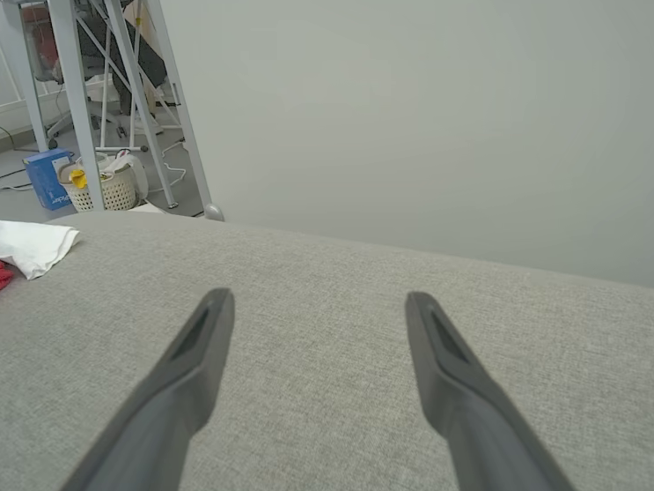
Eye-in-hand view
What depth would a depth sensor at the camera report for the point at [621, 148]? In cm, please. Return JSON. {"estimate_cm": 38.6}
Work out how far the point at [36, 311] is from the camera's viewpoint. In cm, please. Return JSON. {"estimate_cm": 29.0}
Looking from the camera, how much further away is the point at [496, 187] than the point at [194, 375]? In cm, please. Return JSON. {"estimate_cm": 38.2}
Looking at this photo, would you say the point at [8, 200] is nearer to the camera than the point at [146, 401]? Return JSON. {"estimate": false}
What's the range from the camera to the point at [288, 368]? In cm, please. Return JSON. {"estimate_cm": 21.4}
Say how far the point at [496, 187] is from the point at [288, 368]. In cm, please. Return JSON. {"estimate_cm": 33.7}
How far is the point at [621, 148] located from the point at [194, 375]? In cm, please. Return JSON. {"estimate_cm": 42.9}
